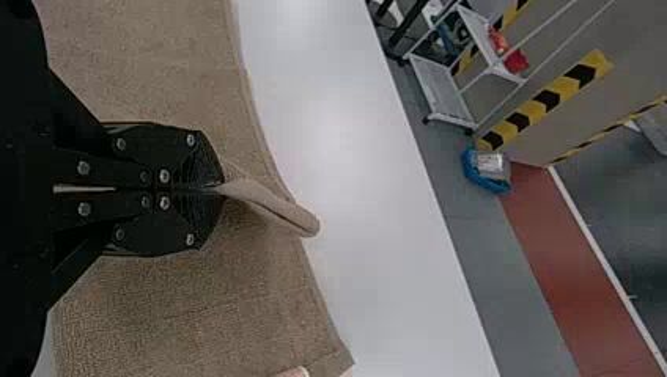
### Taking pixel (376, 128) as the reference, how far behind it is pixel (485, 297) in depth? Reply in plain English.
Close to 1.14 m.

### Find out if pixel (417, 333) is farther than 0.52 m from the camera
No.

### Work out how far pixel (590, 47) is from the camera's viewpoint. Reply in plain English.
Approximately 1.73 m.

